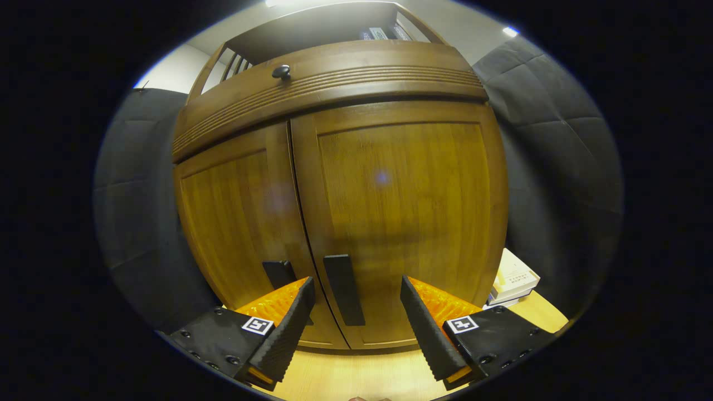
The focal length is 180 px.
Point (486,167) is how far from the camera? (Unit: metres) around 0.180 metres
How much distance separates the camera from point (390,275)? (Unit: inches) around 8.5 inches
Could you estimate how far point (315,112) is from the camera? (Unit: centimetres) around 18.3 centimetres
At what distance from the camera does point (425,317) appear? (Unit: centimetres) around 7.8 centimetres
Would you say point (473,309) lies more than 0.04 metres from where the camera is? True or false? true
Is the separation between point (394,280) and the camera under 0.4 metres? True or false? true
